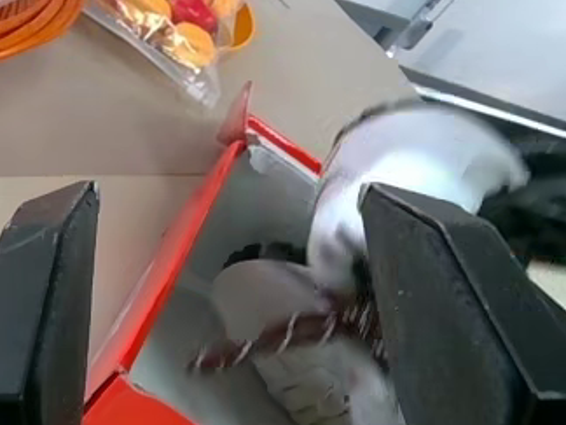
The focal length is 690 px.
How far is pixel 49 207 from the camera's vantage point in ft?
0.269

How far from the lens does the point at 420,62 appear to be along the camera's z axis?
1075 millimetres

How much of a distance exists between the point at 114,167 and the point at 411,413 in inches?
11.76

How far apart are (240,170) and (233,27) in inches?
8.27

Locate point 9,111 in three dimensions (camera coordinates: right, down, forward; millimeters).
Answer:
(-143, -53, 342)

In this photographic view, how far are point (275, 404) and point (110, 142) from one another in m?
0.170

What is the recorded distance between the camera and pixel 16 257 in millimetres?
71

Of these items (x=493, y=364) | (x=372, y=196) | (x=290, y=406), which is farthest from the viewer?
(x=290, y=406)

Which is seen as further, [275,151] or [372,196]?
[275,151]

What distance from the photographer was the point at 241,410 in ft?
0.945

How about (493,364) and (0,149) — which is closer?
(493,364)

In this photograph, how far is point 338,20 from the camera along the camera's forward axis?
73.4 cm

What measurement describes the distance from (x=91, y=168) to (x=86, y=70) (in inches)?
3.49

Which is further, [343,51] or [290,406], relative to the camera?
[343,51]

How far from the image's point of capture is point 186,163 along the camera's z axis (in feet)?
1.322

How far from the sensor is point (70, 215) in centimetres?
7.9

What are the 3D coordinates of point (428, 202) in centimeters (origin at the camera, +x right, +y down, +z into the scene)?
(1.9, -0.2, 9.4)

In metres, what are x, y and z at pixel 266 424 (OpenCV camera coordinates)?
(-0.008, 0.087, 0.290)

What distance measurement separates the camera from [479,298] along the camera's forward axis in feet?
0.240

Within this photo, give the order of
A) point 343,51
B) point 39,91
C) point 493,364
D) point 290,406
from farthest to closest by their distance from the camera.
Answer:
point 343,51, point 39,91, point 290,406, point 493,364

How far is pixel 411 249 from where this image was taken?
0.294ft

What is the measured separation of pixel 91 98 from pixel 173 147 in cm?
5.7

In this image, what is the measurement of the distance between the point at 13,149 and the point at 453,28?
33.49 inches
